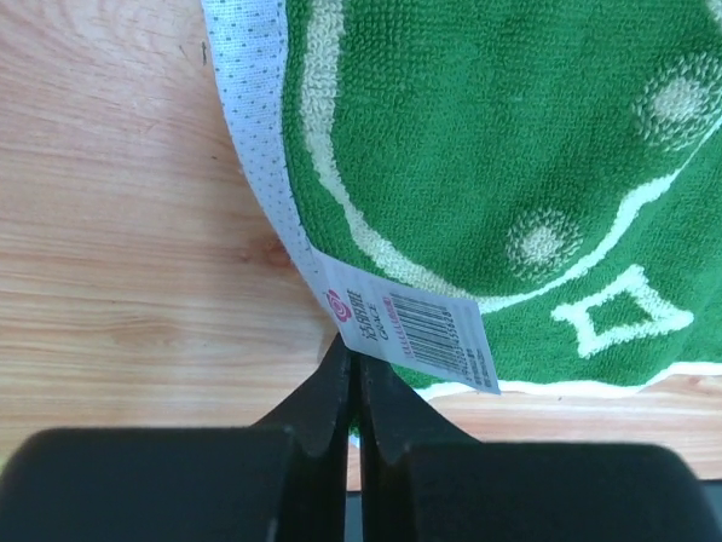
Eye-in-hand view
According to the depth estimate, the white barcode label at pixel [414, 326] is 0.102 m from the camera.
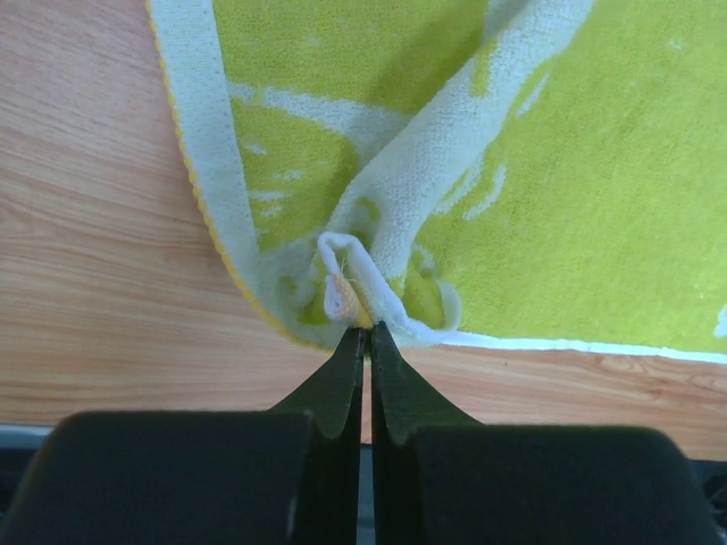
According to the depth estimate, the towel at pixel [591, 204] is 0.183 m from the camera.
